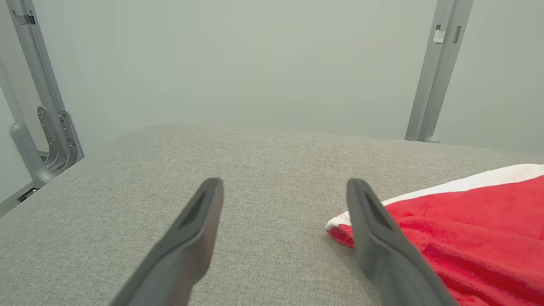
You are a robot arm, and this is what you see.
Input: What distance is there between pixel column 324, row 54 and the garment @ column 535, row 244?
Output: About 58.3 cm apart.
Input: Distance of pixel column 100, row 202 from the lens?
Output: Maybe 32.9 cm.
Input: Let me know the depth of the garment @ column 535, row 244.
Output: It's about 21.8 cm away.
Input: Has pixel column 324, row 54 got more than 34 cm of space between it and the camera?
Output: Yep
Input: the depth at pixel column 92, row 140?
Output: 95.1 cm or so.
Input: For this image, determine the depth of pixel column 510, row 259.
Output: Close to 20.5 cm.
